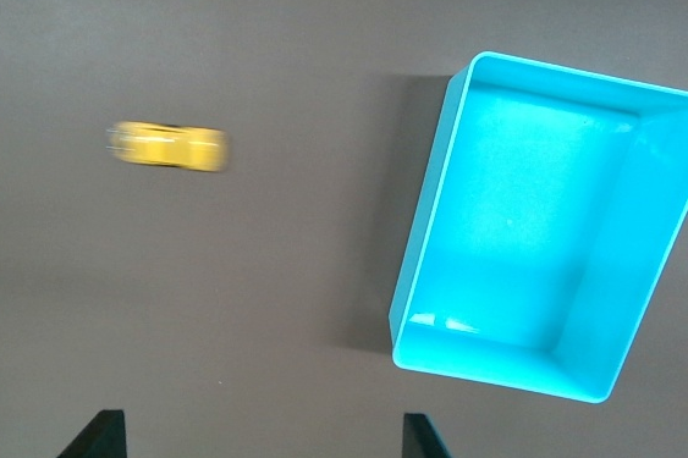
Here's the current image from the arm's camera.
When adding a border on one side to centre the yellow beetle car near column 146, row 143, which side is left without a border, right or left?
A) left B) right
B
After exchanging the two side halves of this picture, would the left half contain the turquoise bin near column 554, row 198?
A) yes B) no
A
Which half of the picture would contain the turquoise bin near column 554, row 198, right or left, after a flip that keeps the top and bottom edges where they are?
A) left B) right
A
